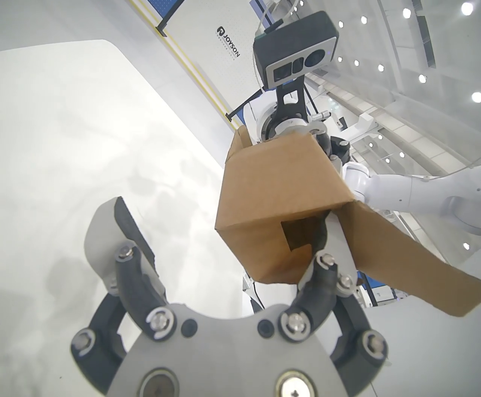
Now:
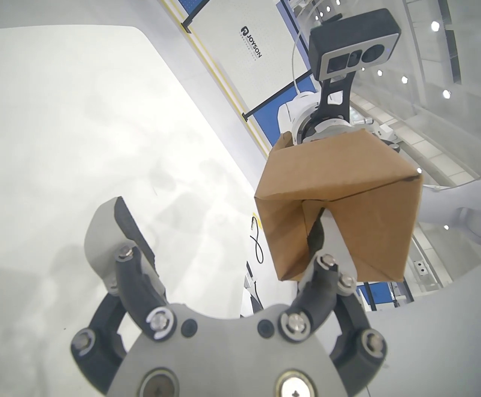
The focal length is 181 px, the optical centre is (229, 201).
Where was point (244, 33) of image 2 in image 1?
[220, 33]
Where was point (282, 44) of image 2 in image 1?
hidden
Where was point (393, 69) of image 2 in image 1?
[369, 58]
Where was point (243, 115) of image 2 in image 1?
[227, 115]
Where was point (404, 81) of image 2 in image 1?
[380, 69]
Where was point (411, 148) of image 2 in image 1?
[392, 133]
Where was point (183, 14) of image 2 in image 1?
[157, 18]
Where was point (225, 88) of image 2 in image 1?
[206, 90]
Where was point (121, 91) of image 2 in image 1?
[95, 112]
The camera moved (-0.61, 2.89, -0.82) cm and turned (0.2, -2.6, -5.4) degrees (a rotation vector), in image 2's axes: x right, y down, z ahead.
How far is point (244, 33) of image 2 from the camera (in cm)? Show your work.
Match in image 1: (220, 33)
Lens distortion: too large to triangulate
Depth: about 221.3 cm
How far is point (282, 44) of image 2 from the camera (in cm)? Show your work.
Match in image 1: hidden, so can't triangulate
Depth: about 219.3 cm
